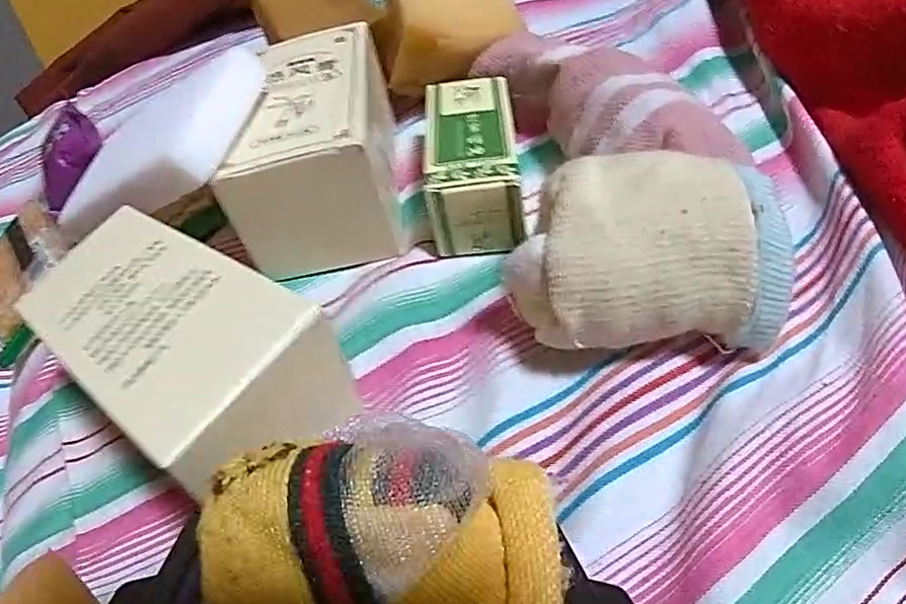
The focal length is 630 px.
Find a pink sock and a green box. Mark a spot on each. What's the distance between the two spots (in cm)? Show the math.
Pink sock: pixel (611, 101), depth: about 18.5 cm
Green box: pixel (470, 156), depth: about 19.5 cm
Offset in the image plane: about 5.2 cm
Depth offset = 19.5 - 18.5 = 1.0 cm
Total distance = sqrt(offset in the image plane^2 + depth offset^2) = sqrt(5.2^2 + 1.0^2) = 5.3 cm
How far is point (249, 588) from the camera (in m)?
0.088
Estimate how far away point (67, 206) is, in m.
0.230
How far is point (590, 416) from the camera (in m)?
0.160
